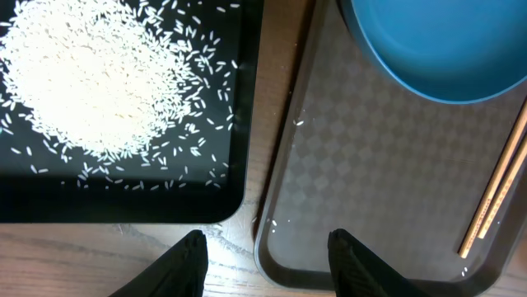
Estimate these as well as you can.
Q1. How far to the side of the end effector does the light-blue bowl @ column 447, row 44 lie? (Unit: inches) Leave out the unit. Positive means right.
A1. 6.5

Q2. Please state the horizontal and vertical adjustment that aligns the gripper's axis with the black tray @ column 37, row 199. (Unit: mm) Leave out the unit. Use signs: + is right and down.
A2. -172, 50

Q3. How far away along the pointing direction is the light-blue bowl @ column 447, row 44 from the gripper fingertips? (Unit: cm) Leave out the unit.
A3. 18.6

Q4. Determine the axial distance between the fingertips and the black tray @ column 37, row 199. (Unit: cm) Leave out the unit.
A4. 9.2

